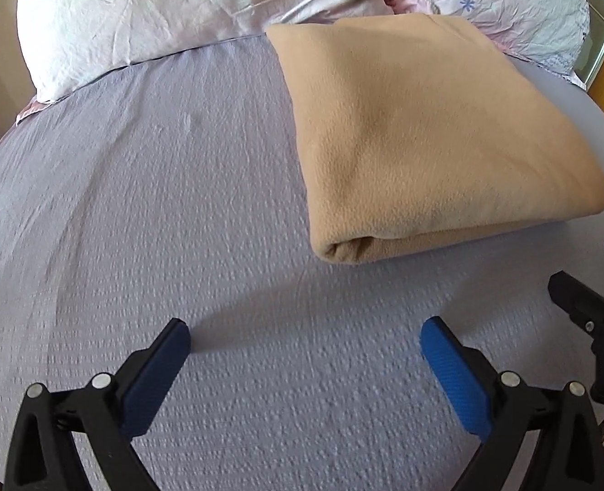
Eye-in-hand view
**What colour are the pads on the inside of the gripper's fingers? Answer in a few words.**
Blue

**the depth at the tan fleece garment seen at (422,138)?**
11 centimeters

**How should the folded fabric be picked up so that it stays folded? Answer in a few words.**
Grip all layers together, lift gently

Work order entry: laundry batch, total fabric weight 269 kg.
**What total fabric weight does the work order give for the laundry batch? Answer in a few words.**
269 kg

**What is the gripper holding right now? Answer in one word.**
Nothing

